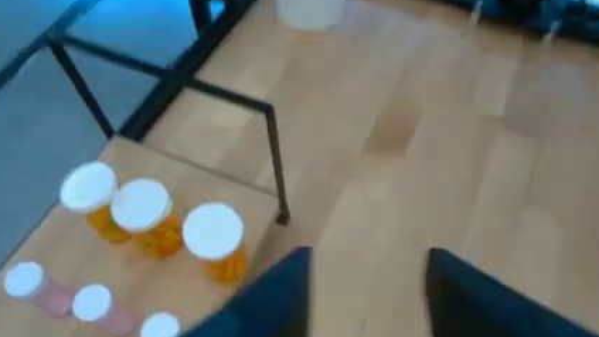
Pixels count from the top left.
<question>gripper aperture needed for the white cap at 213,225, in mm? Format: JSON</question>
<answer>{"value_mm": 45}</answer>
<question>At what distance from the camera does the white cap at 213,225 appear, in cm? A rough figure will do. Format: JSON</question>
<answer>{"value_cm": 35}</answer>
